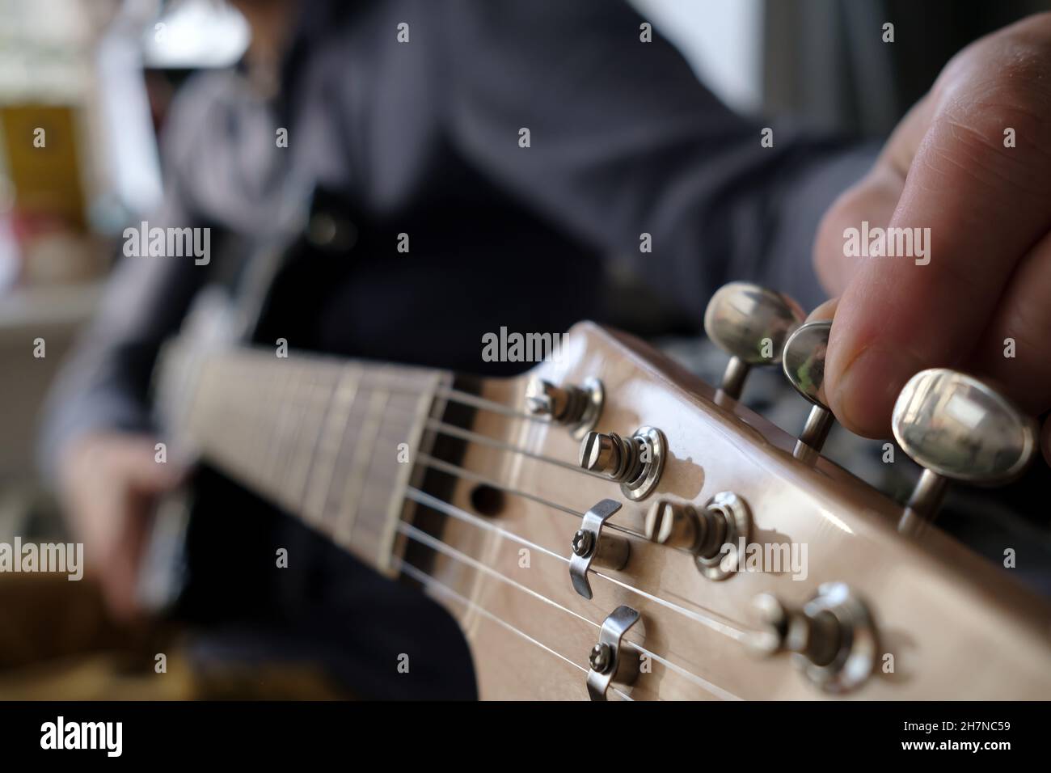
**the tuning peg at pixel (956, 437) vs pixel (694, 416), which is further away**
Pixel (694, 416).

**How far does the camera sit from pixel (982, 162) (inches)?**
7.3 in.

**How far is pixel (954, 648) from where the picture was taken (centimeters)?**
15.6 cm.

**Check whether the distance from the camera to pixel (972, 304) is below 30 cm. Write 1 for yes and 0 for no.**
1

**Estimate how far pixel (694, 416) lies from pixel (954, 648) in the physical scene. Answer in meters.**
0.060 m.

